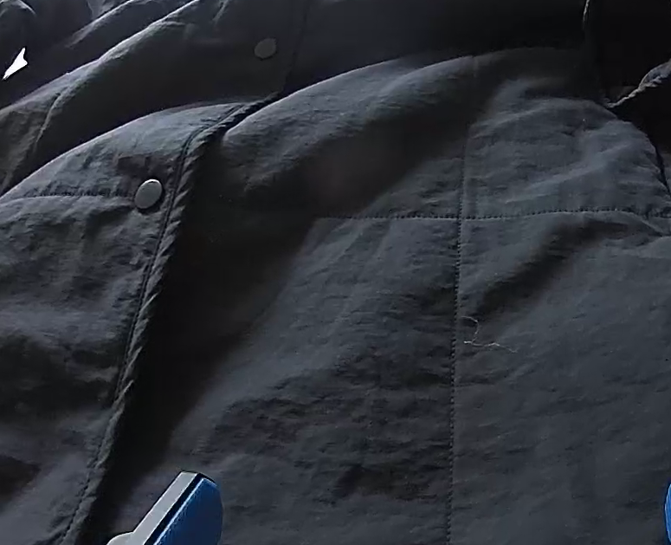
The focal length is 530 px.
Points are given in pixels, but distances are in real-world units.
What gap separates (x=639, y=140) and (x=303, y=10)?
22.6cm

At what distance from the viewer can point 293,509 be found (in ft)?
0.530

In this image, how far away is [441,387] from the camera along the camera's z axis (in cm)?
18.0

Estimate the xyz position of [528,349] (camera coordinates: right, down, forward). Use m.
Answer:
(0.068, 0.027, 0.181)

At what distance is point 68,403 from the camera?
191 millimetres

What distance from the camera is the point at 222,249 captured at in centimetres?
23.4

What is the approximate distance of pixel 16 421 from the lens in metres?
0.190

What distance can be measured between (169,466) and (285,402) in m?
0.050

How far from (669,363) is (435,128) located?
16.7 centimetres

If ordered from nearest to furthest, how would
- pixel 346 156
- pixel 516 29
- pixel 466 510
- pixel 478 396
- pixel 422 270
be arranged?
pixel 466 510
pixel 478 396
pixel 422 270
pixel 346 156
pixel 516 29

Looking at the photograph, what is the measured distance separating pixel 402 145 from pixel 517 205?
6.7cm

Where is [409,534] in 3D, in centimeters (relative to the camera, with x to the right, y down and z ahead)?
(2.0, 8.0, 14.9)

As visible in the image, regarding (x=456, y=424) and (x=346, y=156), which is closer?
(x=456, y=424)

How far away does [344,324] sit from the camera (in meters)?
0.205

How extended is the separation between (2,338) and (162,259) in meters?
0.083

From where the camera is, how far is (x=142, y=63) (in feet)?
1.136

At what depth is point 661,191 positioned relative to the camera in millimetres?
216

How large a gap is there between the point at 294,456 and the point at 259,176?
13.2 centimetres

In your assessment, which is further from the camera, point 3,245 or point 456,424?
point 3,245

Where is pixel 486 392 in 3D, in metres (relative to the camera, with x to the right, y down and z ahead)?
(0.051, 0.041, 0.175)

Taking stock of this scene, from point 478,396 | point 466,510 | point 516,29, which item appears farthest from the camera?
point 516,29

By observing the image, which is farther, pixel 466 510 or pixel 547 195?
pixel 547 195

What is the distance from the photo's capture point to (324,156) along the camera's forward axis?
256 mm
